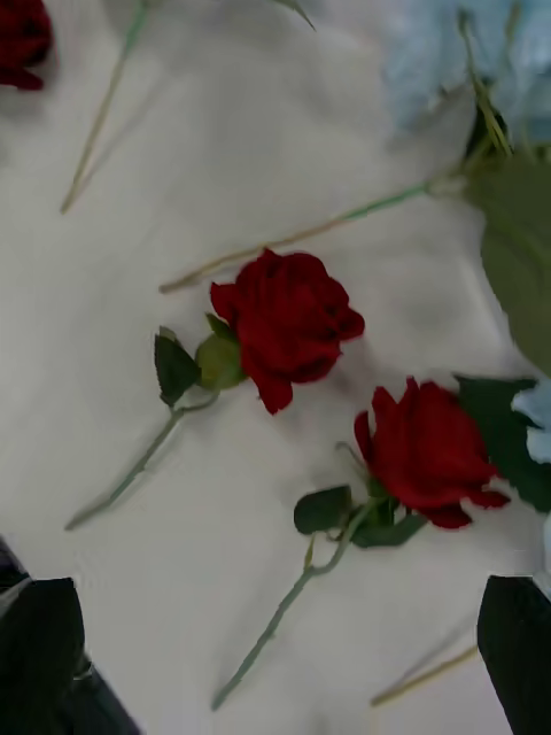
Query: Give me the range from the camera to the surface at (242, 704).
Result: 337 millimetres, roughly.
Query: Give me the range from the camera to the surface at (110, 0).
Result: 348 millimetres, roughly.
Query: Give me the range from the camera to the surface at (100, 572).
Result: 379 millimetres, roughly.
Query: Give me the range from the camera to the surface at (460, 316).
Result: 271 millimetres, roughly.
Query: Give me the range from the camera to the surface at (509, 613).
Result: 87 millimetres, roughly.
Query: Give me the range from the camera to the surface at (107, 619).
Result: 380 millimetres, roughly.
